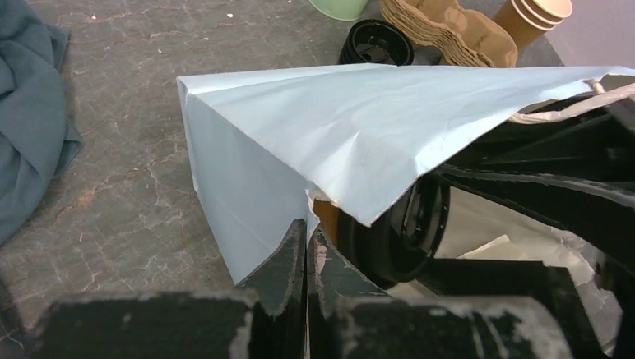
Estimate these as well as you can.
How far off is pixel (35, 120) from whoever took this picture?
around 294mm
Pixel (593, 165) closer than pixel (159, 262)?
yes
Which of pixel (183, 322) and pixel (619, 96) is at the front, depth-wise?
pixel (183, 322)
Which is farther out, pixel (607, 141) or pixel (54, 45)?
pixel (54, 45)
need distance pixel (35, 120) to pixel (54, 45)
around 116mm
